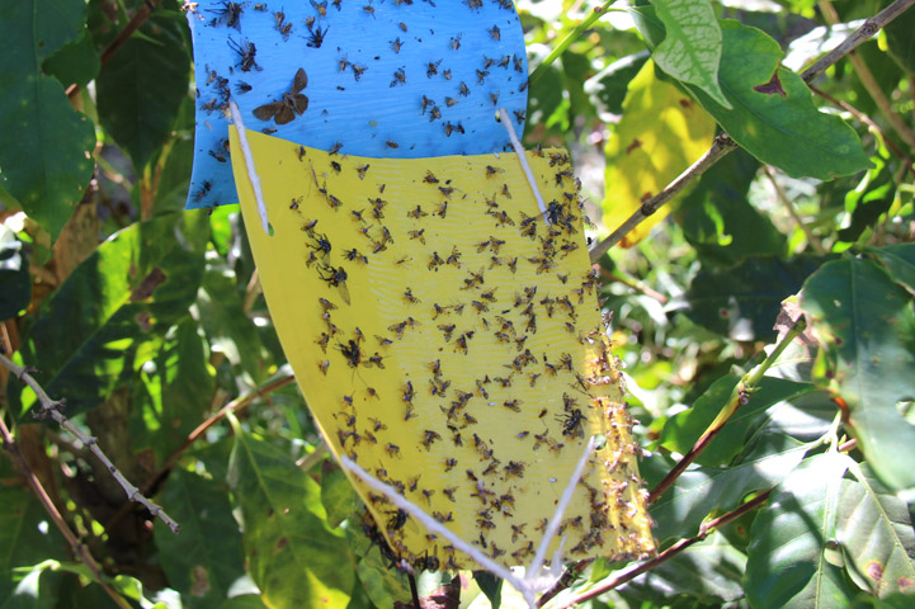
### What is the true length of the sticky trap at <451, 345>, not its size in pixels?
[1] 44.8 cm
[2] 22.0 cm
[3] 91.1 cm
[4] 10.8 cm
[2] 22.0 cm

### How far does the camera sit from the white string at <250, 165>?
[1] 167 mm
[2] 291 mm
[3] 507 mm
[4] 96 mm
[3] 507 mm

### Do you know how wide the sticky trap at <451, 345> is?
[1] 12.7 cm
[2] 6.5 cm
[1] 12.7 cm

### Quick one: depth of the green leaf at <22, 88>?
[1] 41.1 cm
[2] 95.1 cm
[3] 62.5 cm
[3] 62.5 cm

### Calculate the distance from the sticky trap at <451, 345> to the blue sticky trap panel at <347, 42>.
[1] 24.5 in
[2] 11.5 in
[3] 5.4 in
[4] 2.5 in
[3] 5.4 in

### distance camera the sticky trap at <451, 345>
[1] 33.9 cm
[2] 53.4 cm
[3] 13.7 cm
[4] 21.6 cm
[2] 53.4 cm

